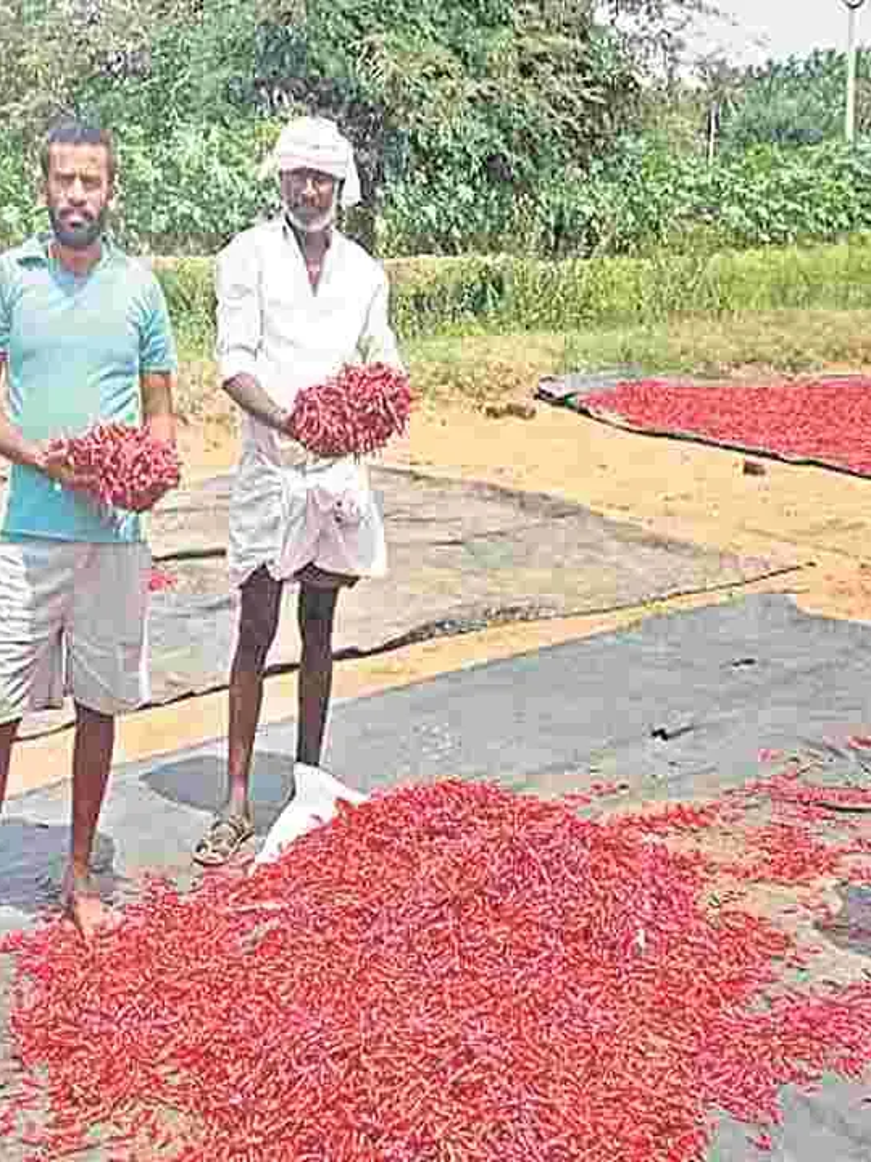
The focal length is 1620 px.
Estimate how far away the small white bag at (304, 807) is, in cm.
320.5
